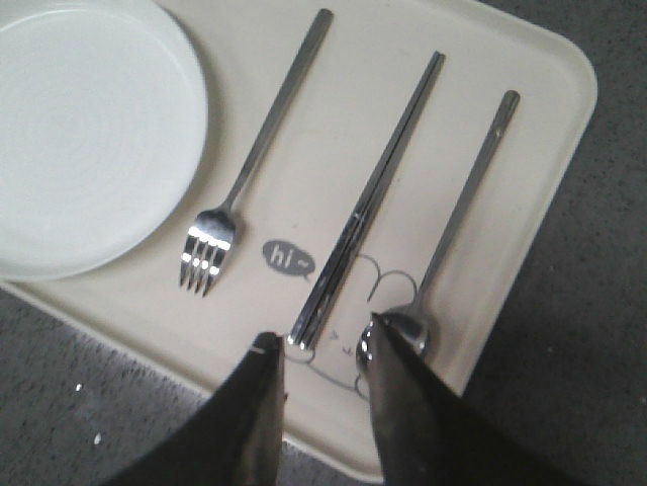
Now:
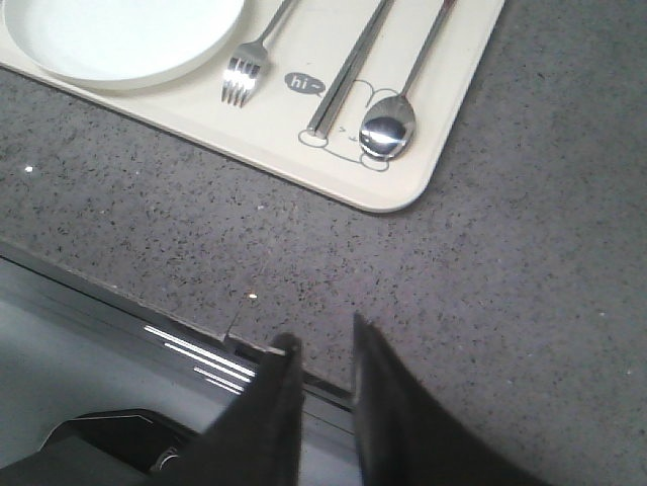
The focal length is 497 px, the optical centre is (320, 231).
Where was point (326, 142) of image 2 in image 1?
[312, 355]
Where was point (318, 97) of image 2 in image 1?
[306, 283]
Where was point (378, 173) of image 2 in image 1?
hidden
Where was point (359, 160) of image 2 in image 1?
[354, 385]
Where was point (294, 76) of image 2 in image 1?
[275, 246]
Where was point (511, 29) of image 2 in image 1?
[584, 167]
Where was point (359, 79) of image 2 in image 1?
[362, 253]
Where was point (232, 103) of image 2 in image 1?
[193, 289]
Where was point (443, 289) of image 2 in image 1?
out of view
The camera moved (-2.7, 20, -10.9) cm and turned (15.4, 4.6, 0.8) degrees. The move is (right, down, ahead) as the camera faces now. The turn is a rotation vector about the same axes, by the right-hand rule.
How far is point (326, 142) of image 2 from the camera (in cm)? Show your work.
In image 1: (312, 355)
Lens distortion: small
Corrected for the turn = (312, 355) rotated by (-15.4, -4.6, -0.8) degrees = (271, 513)
Disparity in y = 513 − 142 = 371 px
Pixels from centre = 513 − 231 = 282 px
Depth = (focal length × move down − pixels from centre × move ahead) ÷ disparity = (497 × 20 − 282 × (-10.9)) ÷ 371 = (9940 − (-3073.8)) ÷ 371 = 13013.8 ÷ 371 = 35.1 cm
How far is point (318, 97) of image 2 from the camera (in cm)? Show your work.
In image 1: (306, 283)
Lens distortion: small
Corrected for the turn = (306, 283) rotated by (-15.4, -4.6, -0.8) degrees = (265, 427)
Disparity in y = 427 − 97 = 330 px
Pixels from centre = 427 − 231 = 196 px
Depth = (focal length × move down − pixels from centre × move ahead) ÷ disparity = (497 × 20 − 196 × (-10.9)) ÷ 330 = (9940 − (-2136.4)) ÷ 330 = 12076.4 ÷ 330 = 36.6 cm
